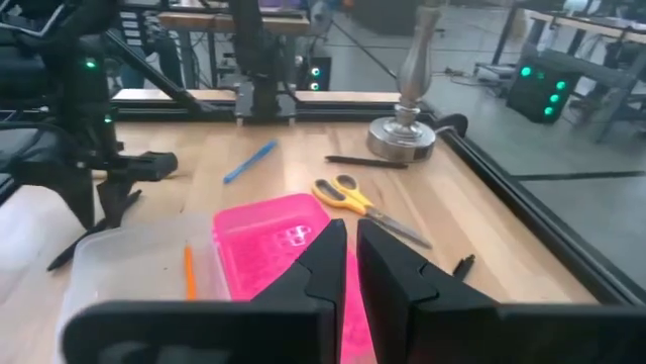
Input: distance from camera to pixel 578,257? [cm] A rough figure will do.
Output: Around 40 centimetres.
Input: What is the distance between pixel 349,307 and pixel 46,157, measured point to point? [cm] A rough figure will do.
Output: Straight line: 32 centimetres.
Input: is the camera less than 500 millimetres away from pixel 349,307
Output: yep
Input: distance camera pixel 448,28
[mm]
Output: Somewhere near 4903 millimetres.
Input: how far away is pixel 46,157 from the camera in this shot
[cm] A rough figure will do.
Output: Somewhere near 30 centimetres.
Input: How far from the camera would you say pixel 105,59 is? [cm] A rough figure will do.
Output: The camera is 33 centimetres from pixel 105,59.
